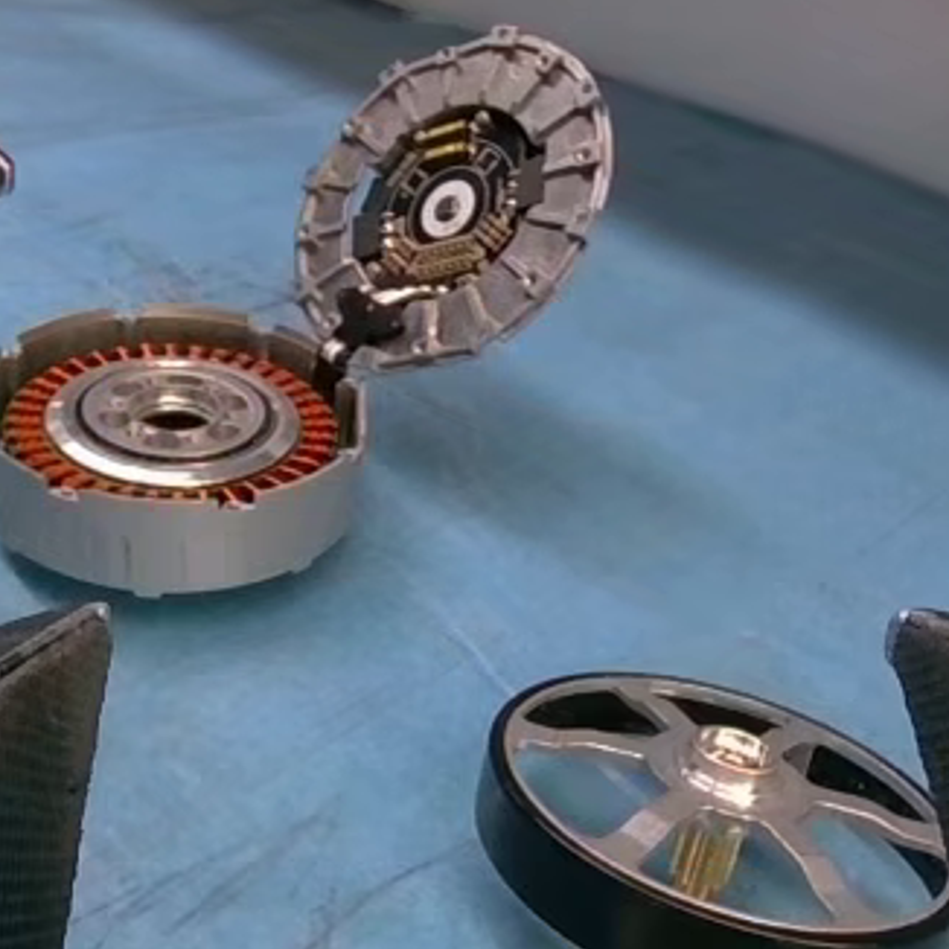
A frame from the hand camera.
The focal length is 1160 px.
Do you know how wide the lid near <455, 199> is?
I'd say 91 mm.
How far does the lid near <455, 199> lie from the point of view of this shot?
296 mm or so.
